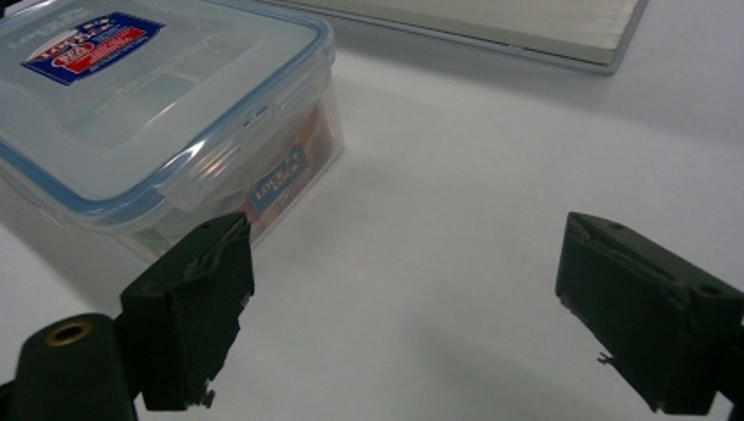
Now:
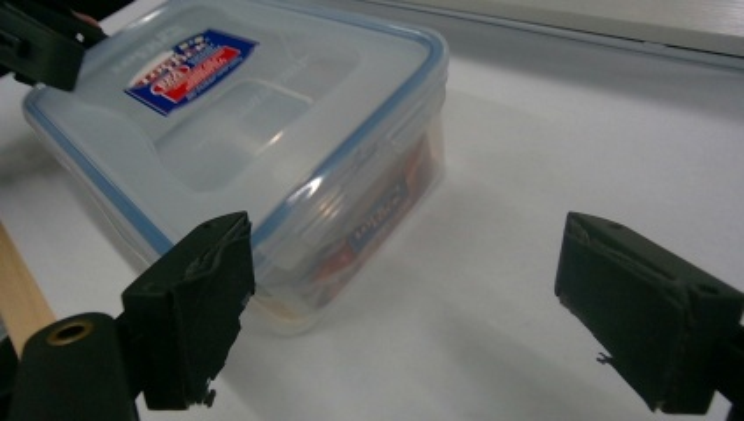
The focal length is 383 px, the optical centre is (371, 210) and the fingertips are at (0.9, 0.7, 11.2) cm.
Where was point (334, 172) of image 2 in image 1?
[226, 127]
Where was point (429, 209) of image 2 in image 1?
[331, 181]
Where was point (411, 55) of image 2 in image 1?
[300, 37]
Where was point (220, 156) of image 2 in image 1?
[121, 119]
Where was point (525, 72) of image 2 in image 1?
[412, 66]
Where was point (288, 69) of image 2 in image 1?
[191, 47]
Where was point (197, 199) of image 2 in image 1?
[98, 154]
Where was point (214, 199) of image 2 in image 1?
[115, 153]
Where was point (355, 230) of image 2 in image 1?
[256, 190]
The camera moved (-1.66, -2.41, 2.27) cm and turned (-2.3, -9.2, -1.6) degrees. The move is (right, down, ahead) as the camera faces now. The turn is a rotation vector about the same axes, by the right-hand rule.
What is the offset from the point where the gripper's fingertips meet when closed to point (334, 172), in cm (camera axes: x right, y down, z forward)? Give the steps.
Match in image 1: (226, 127)
Lens distortion: small
With the camera's turn undone = (226, 127) rotated by (2.3, 9.2, 1.6) degrees = (294, 112)
Disparity in y = 112 - 172 = -60 px
Pixels from centre = 112 - 210 = -98 px
Depth = (focal length * move down - pixels from centre * move ahead) / disparity = (383 * (-2.41) - (-98) * 2.27) / (-60) = (-923.03 - (-222.46)) / (-60) = -700.57 / (-60) = 11.7 cm
Right of the camera = (x - centre x) * depth / focal length = (334 - 371) * 11.7 / 383 = -1.1 cm
Down from the camera = (y - centre y) * depth / focal length = (172 - 210) * 11.7 / 383 = -1.2 cm
From the fingertips = (right, down, depth) - fingertips = (-1.1, -1.2, 11.7) - (0.9, 0.7, 11.2) = (-2.0, -1.9, 0.5) cm
If I closed now, would that point be between the fingertips? maybe
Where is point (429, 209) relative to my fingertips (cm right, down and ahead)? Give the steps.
Match in image 1: (331, 181)
Lens distortion: small
With the camera's turn undone = (331, 181) rotated by (2.3, 9.2, 1.6) degrees = (394, 165)
Disparity in y = 165 - 209 = -44 px
Pixels from centre = 165 - 210 = -45 px
Depth = (focal length * move down - pixels from centre * move ahead) / disparity = (383 * (-2.41) - (-45) * 2.27) / (-44) = (-923.03 - (-102.15)) / (-44) = -820.88 / (-44) = 18.7 cm
Right of the camera = (x - centre x) * depth / focal length = (429 - 371) * 18.7 / 383 = 2.8 cm
Down from the camera = (y - centre y) * depth / focal length = (209 - 210) * 18.7 / 383 = 0.0 cm
From the fingertips = (right, down, depth) - fingertips = (2.8, 0.0, 18.7) - (0.9, 0.7, 11.2) = (1.9, -0.7, 7.5) cm
If I closed now, would that point be between the fingertips? no
